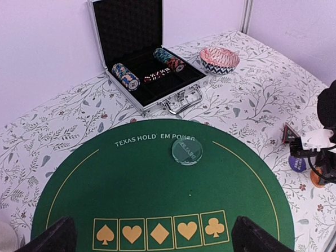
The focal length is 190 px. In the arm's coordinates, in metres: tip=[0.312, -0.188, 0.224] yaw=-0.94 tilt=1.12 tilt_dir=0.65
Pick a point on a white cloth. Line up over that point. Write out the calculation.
White cloth: at (59, 129)
Where the gripper would land: (160, 251)
Error right in the picture ≈ -0.241 m
Error up in the picture ≈ 0.254 m
Picture right, in the arm's axes = (cos(yaw), sin(yaw)) = (cos(-0.94), sin(-0.94)) = (0.590, -0.808)
Picture up, in the arm's axes = (-sin(yaw), cos(yaw)) = (0.808, 0.590)
Move = error right × picture right + error up × picture up = -0.241 × (0.590, -0.808) + 0.254 × (0.808, 0.590) = (0.063, 0.345) m
Target = tip + move = (0.312, -0.188) + (0.063, 0.345) = (0.375, 0.157) m
Distance to move = √(0.063² + 0.345²) = 0.351 m
Lined up before the move (within 0.02 m)? 0.351 ≥ 0.02, so no
